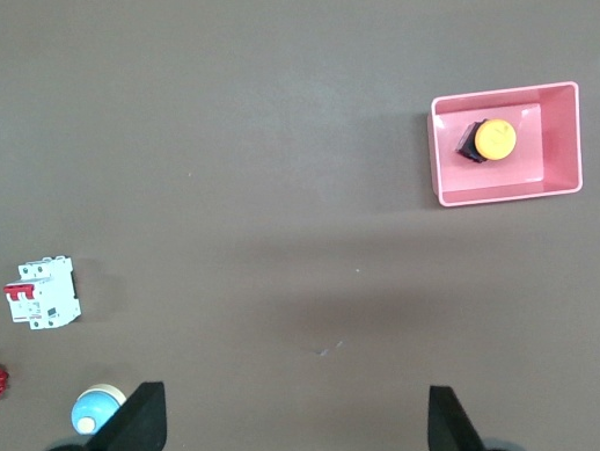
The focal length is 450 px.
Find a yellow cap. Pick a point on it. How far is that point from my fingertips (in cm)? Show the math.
Where the fingertips would meet: pixel (301, 397), depth ~ 16.4 cm
Yellow cap: pixel (496, 133), depth ~ 43.7 cm
Ahead = object depth - fingertip depth = 43.7 - 16.4 = 27.3 cm
Right of the fingertips ~ 17.3 cm
Down from the fingertips ~ -15.7 cm
Total distance = sqrt(ahead**2 + right**2 + down**2) = sqrt(27.3**2 + 17.3**2 + (-15.7)**2) = 35.9 cm
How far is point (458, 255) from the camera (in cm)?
53.6
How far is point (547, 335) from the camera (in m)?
0.547
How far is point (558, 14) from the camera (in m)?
0.494
